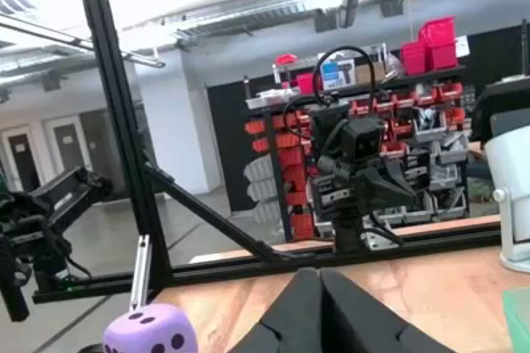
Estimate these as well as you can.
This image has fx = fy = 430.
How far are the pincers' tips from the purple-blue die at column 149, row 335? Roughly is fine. About 388 mm.
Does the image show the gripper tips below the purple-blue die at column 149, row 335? No.
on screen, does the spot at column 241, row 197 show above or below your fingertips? Above.
